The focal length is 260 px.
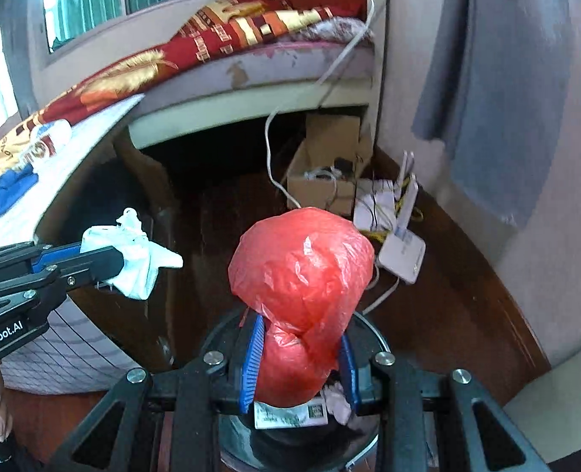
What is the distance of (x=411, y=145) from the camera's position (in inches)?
28.84

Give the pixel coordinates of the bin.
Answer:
(371, 339)

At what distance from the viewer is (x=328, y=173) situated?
842 mm

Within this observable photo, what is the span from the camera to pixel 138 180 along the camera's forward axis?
0.618 m

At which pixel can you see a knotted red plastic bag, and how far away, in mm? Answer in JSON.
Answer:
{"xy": [300, 272], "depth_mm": 98}

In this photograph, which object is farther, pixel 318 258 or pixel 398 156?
pixel 398 156

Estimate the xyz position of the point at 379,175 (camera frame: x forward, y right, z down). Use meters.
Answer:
(0.905, 0.328, -0.226)

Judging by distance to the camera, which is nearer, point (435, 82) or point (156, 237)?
point (435, 82)

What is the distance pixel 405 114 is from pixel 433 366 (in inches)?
28.35

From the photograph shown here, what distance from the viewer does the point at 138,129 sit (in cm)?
62.1

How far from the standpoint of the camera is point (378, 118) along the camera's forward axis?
2.820 feet

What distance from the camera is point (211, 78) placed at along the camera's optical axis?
59.2 centimetres

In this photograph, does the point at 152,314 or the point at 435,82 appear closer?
the point at 435,82

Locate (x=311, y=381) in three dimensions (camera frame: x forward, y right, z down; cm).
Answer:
(10.6, 0.9, 6.7)

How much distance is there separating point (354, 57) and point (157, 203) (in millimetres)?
746

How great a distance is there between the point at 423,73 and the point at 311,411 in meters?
0.857

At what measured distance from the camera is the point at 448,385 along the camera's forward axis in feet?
0.198

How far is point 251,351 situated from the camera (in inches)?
3.32

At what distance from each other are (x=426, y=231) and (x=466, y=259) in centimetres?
15.8
